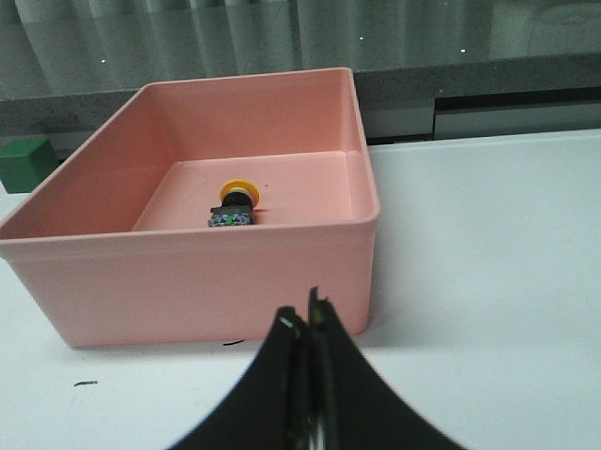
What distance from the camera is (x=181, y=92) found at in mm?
535

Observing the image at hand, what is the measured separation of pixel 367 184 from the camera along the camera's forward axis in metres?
0.300

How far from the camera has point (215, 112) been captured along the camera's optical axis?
54.6 centimetres

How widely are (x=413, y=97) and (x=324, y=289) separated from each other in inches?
13.32

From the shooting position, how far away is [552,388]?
10.84 inches

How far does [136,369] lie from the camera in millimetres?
315

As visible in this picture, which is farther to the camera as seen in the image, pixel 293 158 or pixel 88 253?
pixel 293 158

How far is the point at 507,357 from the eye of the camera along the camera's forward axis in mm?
297

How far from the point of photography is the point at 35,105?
568mm

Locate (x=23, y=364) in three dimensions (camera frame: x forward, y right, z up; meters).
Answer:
(0.330, -0.194, -0.106)

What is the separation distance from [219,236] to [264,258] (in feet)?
0.099

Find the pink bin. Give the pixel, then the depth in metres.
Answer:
[188,272], 0.285 metres

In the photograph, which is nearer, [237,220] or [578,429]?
[578,429]

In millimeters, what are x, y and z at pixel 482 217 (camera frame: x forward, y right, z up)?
(432, 172, -3)

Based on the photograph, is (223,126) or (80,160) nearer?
(80,160)

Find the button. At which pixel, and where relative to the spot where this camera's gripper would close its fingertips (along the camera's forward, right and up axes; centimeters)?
(233,205), offset (30.7, -6.2, 4.0)

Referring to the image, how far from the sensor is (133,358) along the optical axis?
32.4cm

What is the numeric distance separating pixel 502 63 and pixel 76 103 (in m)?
0.500

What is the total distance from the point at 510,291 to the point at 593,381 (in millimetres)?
84
